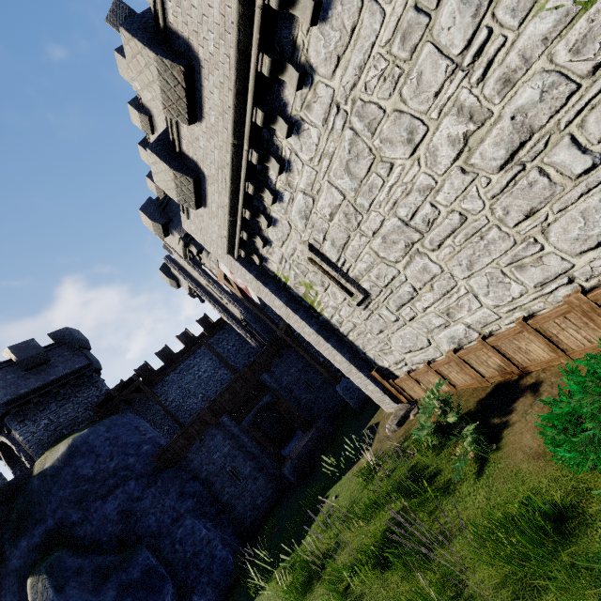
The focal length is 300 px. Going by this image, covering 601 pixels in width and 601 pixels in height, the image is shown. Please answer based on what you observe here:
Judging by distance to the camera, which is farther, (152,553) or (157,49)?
(152,553)

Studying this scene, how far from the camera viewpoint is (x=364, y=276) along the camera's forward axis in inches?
314

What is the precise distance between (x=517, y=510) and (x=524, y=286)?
360 centimetres

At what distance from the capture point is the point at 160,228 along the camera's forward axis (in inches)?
744

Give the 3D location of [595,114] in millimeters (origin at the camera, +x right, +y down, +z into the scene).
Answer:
(3574, -2256, 3637)

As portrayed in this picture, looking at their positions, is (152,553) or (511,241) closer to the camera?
(511,241)

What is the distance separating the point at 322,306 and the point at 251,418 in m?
9.22

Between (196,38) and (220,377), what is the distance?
21268mm

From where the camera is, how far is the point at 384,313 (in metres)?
8.38

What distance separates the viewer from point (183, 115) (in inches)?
291

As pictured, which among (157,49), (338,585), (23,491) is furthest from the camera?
(23,491)

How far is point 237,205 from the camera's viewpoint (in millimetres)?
9047

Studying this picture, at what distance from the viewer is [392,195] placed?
602cm

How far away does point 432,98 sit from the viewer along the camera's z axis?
4.59 metres

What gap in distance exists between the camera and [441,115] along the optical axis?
4.66 metres

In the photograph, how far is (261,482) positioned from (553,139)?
54.5 ft

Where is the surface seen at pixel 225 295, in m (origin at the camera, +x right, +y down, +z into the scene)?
(-5.00, -0.35, 20.14)

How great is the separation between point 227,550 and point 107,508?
17.9 ft

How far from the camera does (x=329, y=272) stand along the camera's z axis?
878 cm

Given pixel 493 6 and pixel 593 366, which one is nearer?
pixel 493 6

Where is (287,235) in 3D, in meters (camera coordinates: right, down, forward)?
(-0.38, -1.96, 9.02)

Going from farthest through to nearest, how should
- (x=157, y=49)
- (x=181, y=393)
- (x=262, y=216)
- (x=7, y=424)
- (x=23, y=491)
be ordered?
(x=181, y=393), (x=7, y=424), (x=23, y=491), (x=262, y=216), (x=157, y=49)

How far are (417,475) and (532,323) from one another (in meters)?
4.00
